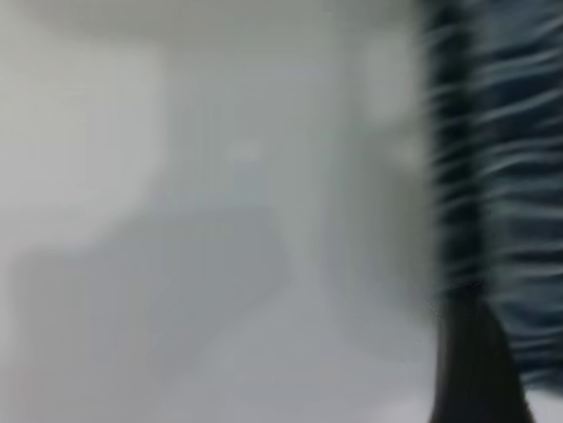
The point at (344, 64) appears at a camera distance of 198 millimeters.
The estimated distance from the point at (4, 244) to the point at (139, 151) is 37 millimeters.
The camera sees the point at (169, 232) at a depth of 198 millimeters.
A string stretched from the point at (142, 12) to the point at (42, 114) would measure 33 millimeters.
